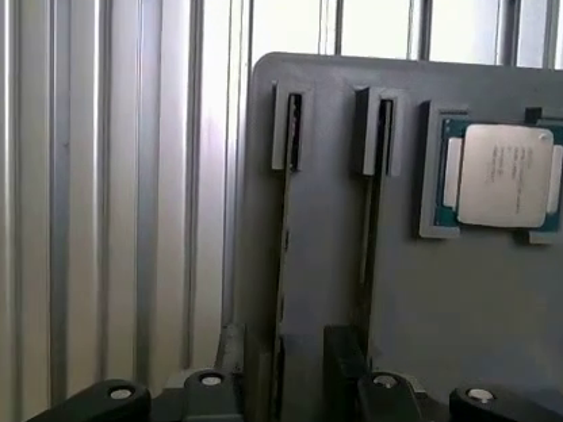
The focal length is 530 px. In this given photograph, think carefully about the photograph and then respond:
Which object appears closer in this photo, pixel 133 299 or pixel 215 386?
pixel 215 386

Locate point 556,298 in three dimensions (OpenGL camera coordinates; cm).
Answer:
(12.3, -3.9, -24.9)

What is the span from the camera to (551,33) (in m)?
0.244

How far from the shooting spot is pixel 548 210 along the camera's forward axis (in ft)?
0.758

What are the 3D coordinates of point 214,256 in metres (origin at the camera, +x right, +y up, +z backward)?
(-0.031, -0.020, -0.241)

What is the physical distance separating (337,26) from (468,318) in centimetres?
14.4

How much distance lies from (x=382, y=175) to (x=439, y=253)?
5.7 centimetres

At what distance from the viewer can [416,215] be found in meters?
0.238

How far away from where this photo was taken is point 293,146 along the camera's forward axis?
0.699ft

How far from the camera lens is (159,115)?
0.771 ft

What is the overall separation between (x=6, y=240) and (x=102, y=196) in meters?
0.048

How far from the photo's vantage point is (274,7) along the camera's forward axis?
231 mm

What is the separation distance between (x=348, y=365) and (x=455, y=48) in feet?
0.551

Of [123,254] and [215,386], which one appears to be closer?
[215,386]

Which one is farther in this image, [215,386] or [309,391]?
[309,391]

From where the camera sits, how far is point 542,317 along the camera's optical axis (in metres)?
0.250

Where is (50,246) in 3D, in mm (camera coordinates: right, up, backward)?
(-105, -16, -236)

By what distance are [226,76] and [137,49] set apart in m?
0.041

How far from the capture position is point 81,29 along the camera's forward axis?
22.6 centimetres

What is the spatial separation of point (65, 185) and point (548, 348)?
0.231 m

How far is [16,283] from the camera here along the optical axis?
0.237 metres
